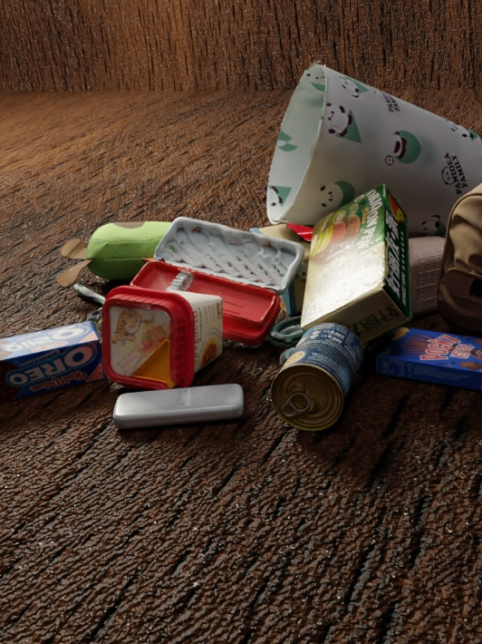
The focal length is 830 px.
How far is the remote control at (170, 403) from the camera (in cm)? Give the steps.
Edges: (112, 413), (244, 401)
Physical size across the line of sight ≈ 14.0 cm
Size in pixels = √((244 − 112)² + (413 − 401)²) = 133 px
Depth = focal length × physical size ÷ size in pixels = 830 × 14.0 ÷ 133 = 87.4 cm
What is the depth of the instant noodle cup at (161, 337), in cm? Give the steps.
Edges: (101, 337), (223, 337)
Physical size across the line of sight ≈ 14.1 cm
Size in pixels = 223 − 101 = 122 px
Depth = focal length × physical size ÷ size in pixels = 830 × 14.1 ÷ 122 = 95.9 cm
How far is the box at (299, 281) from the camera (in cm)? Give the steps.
Edges: (262, 227), (299, 315)
Physical size across the line of sight ≈ 13.5 cm
Size in pixels = √((299 − 262)² + (315 − 227)²) = 95 px
Depth = focal length × physical size ÷ size in pixels = 830 × 13.5 ÷ 95 = 117.9 cm
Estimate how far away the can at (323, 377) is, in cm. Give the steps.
Edges: (338, 323), (296, 428)
Physical size across the line of sight ≈ 11.8 cm
Size in pixels = √((338 − 296)² + (428 − 323)²) = 113 px
Depth = focal length × physical size ÷ size in pixels = 830 × 11.8 ÷ 113 = 86.7 cm
